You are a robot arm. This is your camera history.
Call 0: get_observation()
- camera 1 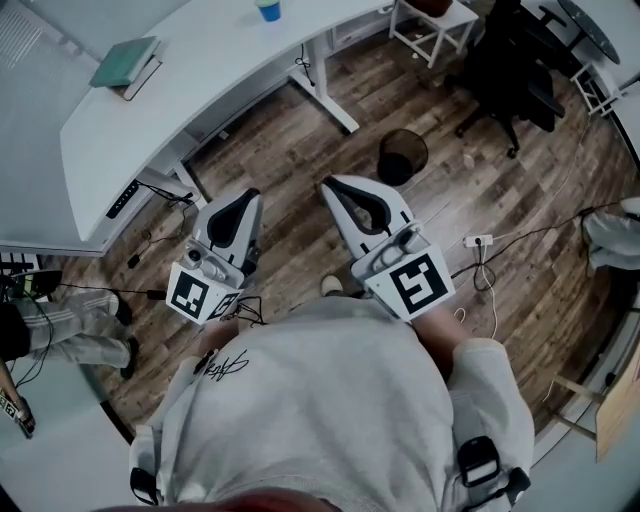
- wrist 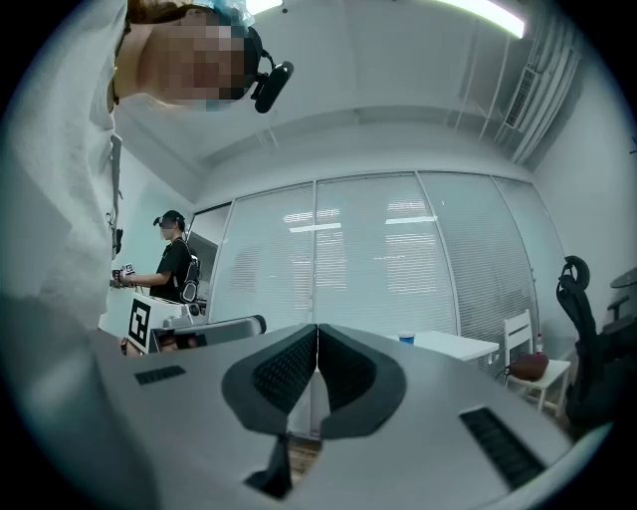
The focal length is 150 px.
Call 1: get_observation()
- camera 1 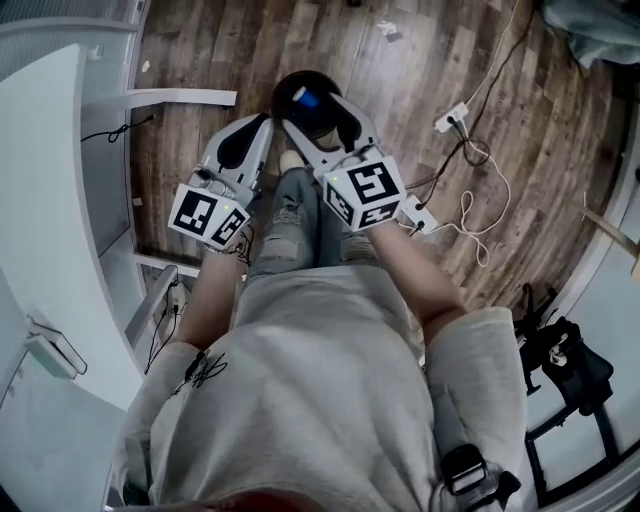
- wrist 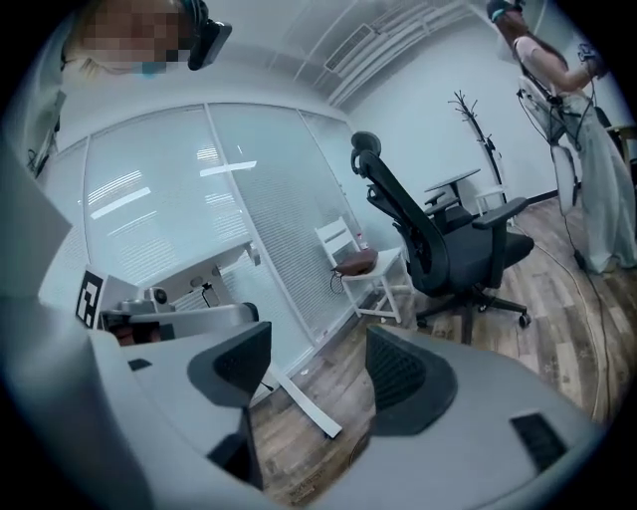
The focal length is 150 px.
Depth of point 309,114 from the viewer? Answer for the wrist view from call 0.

172 cm

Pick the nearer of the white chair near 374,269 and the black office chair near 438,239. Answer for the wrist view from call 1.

The black office chair

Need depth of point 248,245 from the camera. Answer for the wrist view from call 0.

148 cm

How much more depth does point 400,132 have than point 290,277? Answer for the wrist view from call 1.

81 cm

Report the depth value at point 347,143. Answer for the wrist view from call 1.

211 cm

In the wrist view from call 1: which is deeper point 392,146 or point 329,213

Point 392,146

